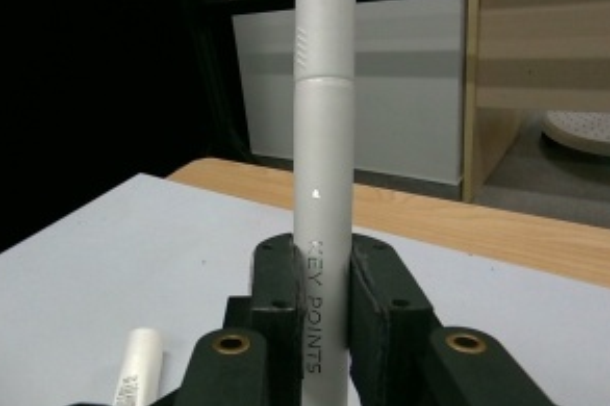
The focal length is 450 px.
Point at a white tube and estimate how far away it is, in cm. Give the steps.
Position in the image: (142, 363)
Endpoints: (122, 369), (159, 377)
Span in pixels = √((159 − 122)² + (377 − 369)²) = 38 px
Physical span ≈ 2.2 cm
Depth = focal length × physical span ÷ span in pixels = 450 × 2.2 ÷ 38 = 26.1 cm
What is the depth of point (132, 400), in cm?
24.6
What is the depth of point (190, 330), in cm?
31.5
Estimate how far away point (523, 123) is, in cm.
187.8
